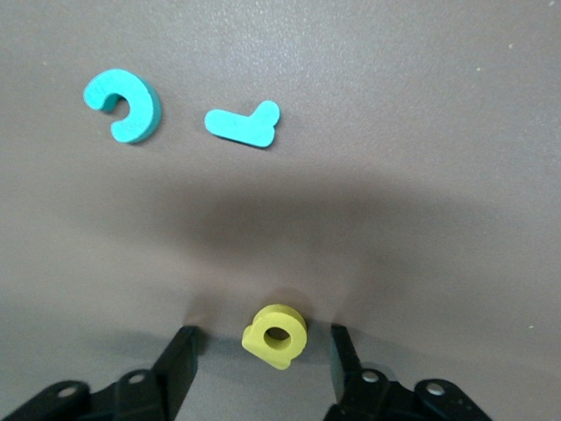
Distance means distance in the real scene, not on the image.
The segment joining the spot at (488, 27) and the spot at (73, 127) has a length of 15.6 centimetres.
From the lens, the spot at (346, 317) is about 14.7 centimetres away.
The distance between the lens and the spot at (73, 127) is 12.9 centimetres.
Between the spot at (136, 194) and the spot at (274, 55), the distance is 7.5 centimetres.
Measured point to point, the spot at (102, 329) and the spot at (144, 286) are 3.0 centimetres apart.
The distance from the camera to the spot at (488, 27) is 11.8 centimetres.
The range from the camera to the spot at (136, 194) is 13.5 centimetres.
In this photo, of the spot at (144, 286) and the spot at (274, 55), the one closer to the camera is the spot at (274, 55).
